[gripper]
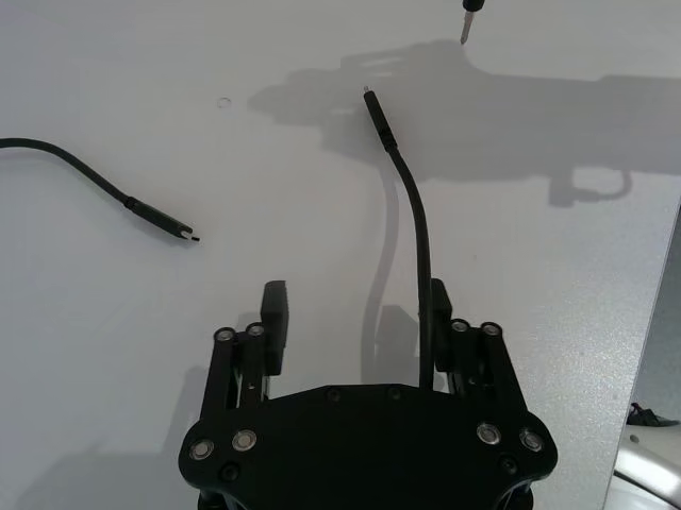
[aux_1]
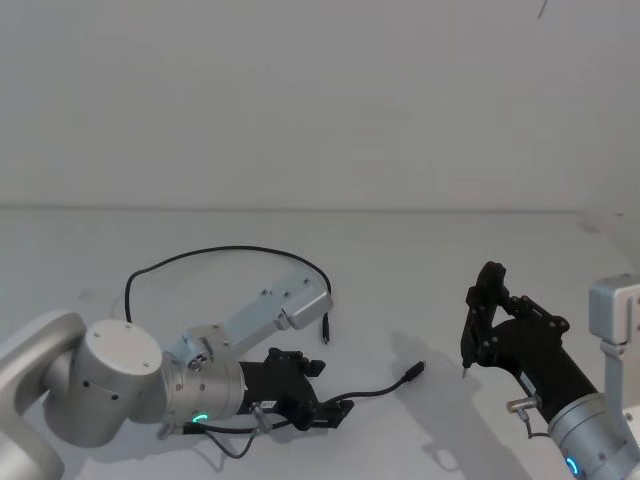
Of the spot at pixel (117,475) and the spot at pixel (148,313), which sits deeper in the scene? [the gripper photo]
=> The spot at pixel (148,313)
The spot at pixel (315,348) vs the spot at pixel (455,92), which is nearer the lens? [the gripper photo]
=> The spot at pixel (315,348)
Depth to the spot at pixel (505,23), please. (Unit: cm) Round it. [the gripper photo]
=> 29 cm
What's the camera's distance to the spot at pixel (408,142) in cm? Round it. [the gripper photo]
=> 23 cm
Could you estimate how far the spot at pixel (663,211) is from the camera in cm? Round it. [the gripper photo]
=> 22 cm
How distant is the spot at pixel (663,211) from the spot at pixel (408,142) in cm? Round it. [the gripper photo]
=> 14 cm
